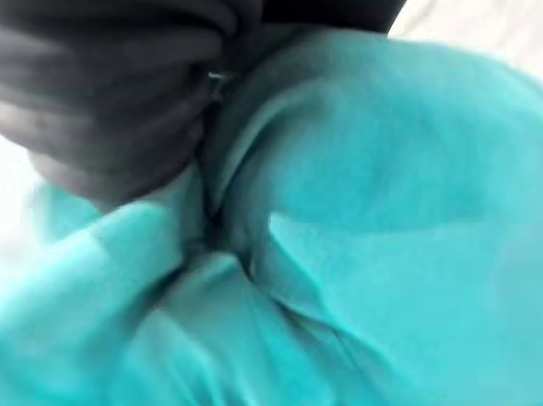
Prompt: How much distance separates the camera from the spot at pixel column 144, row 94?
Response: ~7 centimeters

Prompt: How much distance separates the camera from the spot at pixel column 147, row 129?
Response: ~8 centimeters

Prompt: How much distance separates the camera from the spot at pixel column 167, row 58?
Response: ~7 centimeters

